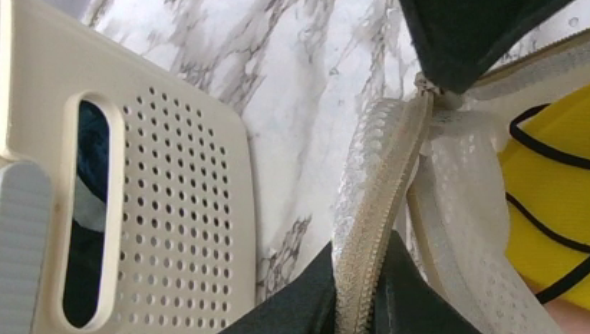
Need depth of the surface at (118, 27) from the camera. Answer in inches. Number only.
24
How much is the distance from the surface at (274, 288) to the surface at (442, 113), in inches? Number only.
11
closer to camera: the surface at (442, 113) or the surface at (274, 288)?
surface at (442, 113)
Find the distance between the surface at (118, 27) and the surface at (279, 139). Answer in inches. Number only.
9
Work out how far the surface at (213, 221) is from the surface at (3, 241). Answer in inches. Number only.
6
